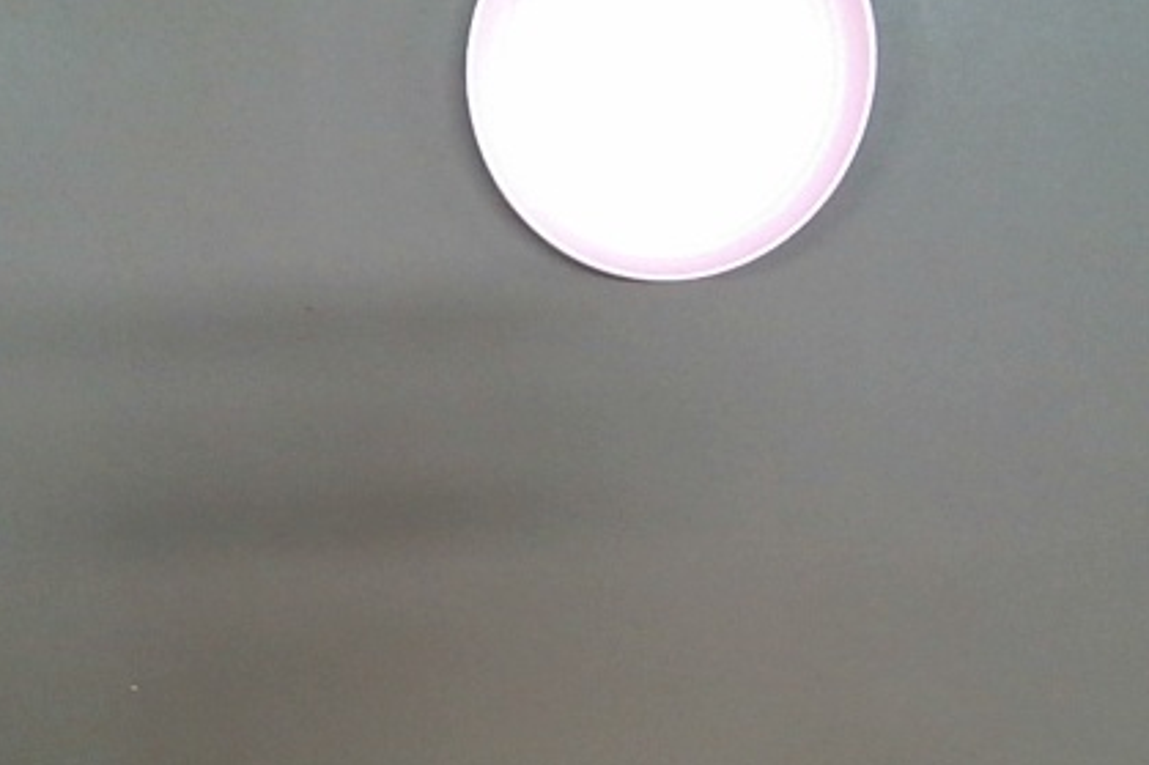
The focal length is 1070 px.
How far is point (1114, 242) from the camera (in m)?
0.545
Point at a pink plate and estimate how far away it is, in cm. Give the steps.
Location: (673, 61)
Edges: (467, 64), (876, 64)
Size in pixels = 876 - 467 = 409 px
True size ≈ 19.7 cm
Depth = focal length × true size / size in pixels = 1070 × 19.7 / 409 = 51.5 cm
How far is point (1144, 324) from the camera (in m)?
0.557
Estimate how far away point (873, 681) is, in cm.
62.8
